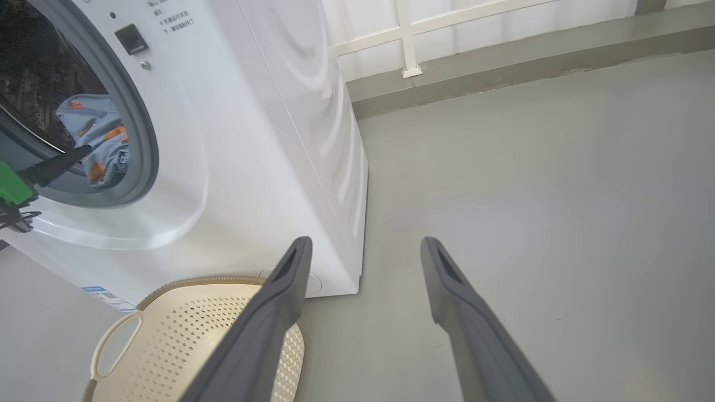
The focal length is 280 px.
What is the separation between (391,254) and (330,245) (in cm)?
18.0

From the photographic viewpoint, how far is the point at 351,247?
1.493 feet

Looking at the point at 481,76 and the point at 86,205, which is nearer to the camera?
the point at 86,205

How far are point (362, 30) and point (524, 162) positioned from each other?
63.2 centimetres

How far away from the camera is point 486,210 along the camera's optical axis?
0.53 meters

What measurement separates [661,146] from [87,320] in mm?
1334

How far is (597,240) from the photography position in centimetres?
41.5

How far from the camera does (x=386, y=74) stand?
963 millimetres

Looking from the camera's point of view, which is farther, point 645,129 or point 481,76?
point 481,76

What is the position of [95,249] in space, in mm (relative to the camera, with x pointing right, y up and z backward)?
(-423, -80, -422)

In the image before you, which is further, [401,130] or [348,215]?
[401,130]

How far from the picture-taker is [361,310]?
0.45m

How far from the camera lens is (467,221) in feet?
1.71

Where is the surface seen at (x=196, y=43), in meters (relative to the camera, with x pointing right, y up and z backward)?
(-0.130, 0.127, -0.215)

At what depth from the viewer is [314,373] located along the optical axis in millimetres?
398

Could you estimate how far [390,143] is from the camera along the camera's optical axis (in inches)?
31.76

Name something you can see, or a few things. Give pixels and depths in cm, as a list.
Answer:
- basket (190, 282): 43.6 cm
- blue label (95, 290): 51.9 cm
- white railing (410, 56): 87.2 cm

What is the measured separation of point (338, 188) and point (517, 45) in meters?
0.88
